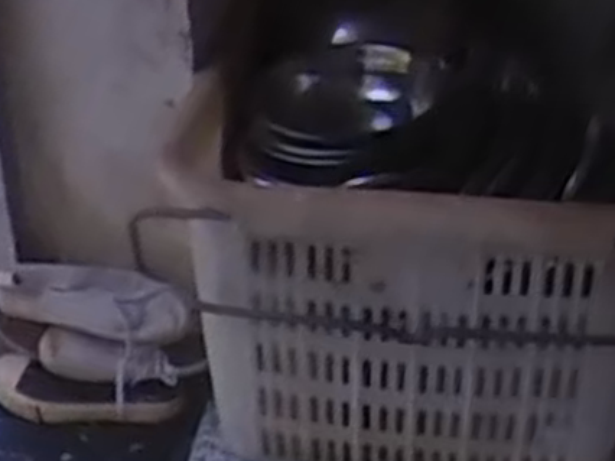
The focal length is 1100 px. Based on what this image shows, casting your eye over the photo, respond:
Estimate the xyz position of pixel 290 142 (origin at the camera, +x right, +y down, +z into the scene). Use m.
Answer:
(-0.016, -0.086, 1.062)

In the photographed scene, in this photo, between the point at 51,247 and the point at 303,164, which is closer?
the point at 303,164

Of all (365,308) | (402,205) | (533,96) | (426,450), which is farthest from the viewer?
(533,96)

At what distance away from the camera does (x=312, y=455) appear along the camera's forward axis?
1.160 meters

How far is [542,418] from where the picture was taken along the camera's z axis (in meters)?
1.069

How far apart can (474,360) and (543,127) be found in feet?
1.065

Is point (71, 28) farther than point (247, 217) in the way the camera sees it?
Yes

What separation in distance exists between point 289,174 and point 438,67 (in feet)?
0.676

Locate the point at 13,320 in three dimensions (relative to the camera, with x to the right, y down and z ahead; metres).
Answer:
(-0.332, 0.101, 1.240)

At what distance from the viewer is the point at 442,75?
114.8 cm

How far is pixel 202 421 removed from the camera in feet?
4.062

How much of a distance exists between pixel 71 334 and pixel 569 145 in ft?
1.916

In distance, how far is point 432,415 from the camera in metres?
1.079

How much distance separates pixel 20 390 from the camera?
4.095 feet

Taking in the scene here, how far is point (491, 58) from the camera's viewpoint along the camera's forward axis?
125.5 cm

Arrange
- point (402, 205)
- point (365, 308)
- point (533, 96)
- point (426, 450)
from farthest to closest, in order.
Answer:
point (533, 96) > point (426, 450) > point (365, 308) > point (402, 205)

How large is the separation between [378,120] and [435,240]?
9.93 inches

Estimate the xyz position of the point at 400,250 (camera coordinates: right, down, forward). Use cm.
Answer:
(8.2, 1.8, 96.9)

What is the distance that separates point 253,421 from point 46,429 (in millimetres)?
252

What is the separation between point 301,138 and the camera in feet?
3.469

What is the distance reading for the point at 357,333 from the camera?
1.027 metres

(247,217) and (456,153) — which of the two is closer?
(247,217)

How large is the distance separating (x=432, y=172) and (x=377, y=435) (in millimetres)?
270
